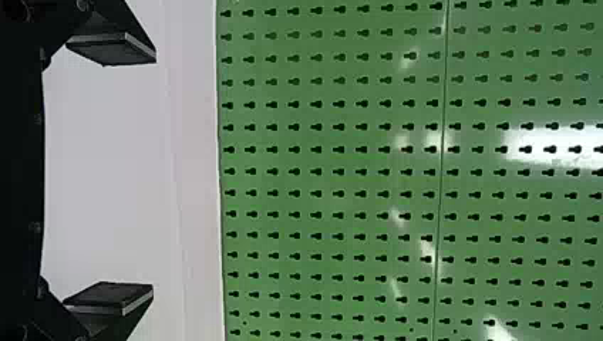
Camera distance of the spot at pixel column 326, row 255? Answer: 71.1 cm
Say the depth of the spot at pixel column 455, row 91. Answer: 64.9 cm
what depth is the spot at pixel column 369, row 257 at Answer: 70.3 cm
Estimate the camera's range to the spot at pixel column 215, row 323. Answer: 69.5 cm
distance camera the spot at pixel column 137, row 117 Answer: 47.5 cm
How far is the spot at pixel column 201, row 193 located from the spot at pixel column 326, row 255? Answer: 31.4 cm
